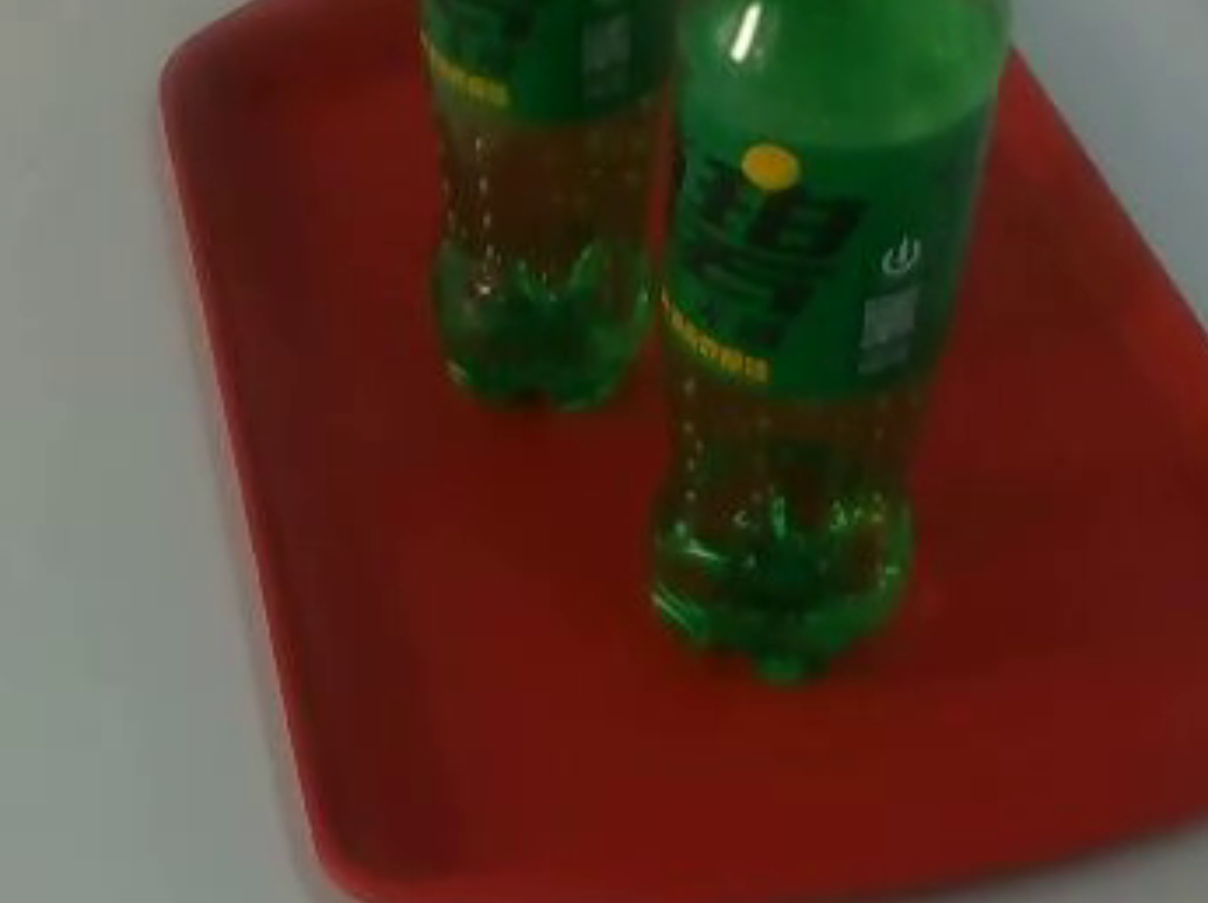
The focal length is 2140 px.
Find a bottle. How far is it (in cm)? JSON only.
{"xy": [845, 26], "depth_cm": 38.3}
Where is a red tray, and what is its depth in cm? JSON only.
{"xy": [1139, 638], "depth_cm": 51.5}
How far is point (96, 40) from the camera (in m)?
0.702
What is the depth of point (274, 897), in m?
0.480
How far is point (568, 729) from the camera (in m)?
0.505
